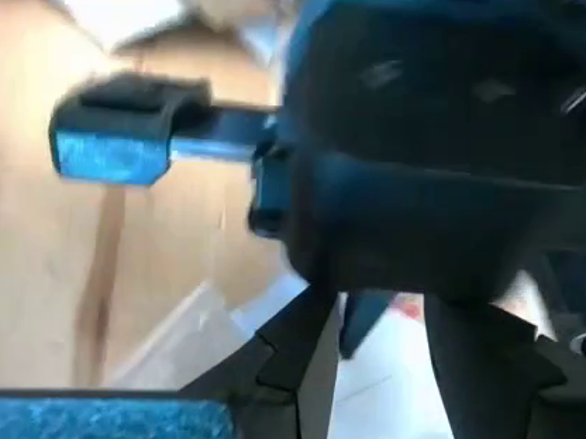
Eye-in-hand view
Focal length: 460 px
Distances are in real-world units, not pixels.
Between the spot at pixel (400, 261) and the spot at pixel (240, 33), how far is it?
9.7 inches

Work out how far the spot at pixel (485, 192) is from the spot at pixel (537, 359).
1.0 inches

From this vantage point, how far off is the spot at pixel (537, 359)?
2.4 inches

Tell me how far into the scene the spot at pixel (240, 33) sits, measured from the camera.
11.3 inches

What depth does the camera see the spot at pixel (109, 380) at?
6.5 inches

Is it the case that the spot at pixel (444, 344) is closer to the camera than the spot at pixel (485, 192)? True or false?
false

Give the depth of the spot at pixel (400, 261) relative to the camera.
3.1 inches

